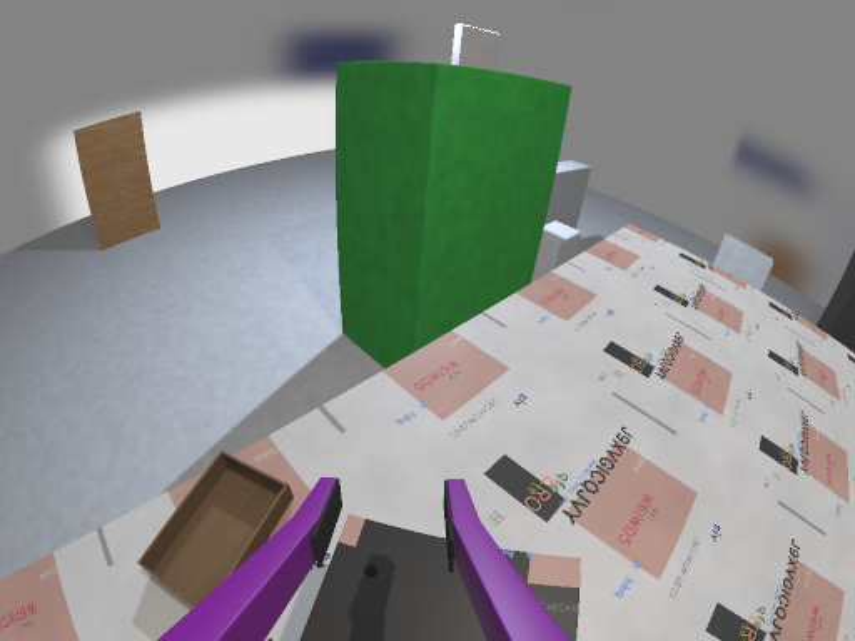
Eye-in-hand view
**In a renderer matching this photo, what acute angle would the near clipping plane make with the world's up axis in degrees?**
37

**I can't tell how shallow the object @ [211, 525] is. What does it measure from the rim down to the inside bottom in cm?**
1.6

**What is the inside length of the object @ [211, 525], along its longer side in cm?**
9.2

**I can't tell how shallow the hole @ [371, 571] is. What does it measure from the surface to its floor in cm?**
0.9

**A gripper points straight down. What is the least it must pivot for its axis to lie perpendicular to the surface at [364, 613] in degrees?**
0

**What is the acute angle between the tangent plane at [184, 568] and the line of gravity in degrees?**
90

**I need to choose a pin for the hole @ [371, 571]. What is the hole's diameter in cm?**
0.6

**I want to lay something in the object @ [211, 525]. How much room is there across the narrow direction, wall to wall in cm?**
5.1

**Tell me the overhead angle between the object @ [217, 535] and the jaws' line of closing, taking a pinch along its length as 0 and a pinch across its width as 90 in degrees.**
71

